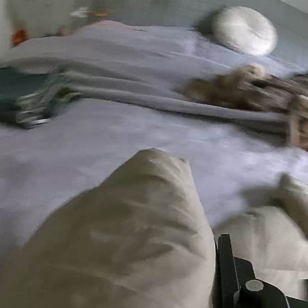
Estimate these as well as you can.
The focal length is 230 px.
Q: Please report the distance between the lens and point [29, 134]. Use centimetres. Format: JSON
A: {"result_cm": 39.1}
Q: From this vantage point, how far off is the bed at pixel [63, 160]? Use centimetres. Format: JSON
A: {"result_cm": 35.0}
Q: Relative to point [307, 118], how far back does the round white cushion at pixel [245, 31] sit? Use centimetres. Format: JSON
A: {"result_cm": 59.6}
Q: How much distance separates the camera from point [289, 200]? Use centimetres. Format: JSON
A: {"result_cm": 29.1}
